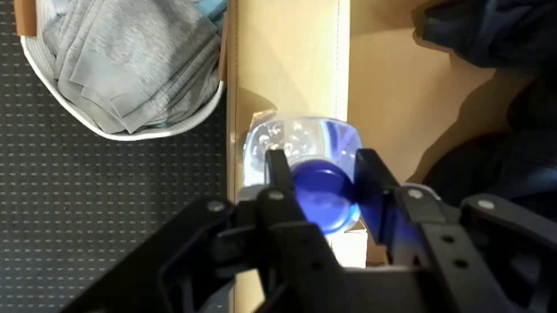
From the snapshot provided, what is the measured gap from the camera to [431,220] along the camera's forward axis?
11.9 centimetres

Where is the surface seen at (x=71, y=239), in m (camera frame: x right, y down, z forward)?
(-0.540, 0.216, 1.060)

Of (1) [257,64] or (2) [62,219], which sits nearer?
(1) [257,64]

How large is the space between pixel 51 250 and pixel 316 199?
43.51 inches

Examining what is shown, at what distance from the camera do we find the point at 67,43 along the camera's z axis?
689 mm

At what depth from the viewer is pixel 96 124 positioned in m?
0.706

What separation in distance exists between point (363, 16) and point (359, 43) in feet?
0.124

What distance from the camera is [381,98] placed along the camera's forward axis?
0.593 m

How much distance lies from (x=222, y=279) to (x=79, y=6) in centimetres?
70.7

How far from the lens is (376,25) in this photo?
0.577 meters

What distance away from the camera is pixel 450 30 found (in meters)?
0.537

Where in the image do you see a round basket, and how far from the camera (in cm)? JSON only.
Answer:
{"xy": [132, 136], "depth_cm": 71.0}

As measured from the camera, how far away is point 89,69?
68.9 centimetres

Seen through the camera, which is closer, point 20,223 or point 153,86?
point 153,86

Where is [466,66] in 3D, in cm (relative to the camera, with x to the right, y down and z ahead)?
(25.2, -12.2, 57.6)

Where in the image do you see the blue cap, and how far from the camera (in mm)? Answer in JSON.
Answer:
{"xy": [321, 192], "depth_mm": 170}

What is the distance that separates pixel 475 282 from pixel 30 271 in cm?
123.2

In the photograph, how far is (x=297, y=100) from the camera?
14.09 inches

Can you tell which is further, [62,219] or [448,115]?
[62,219]
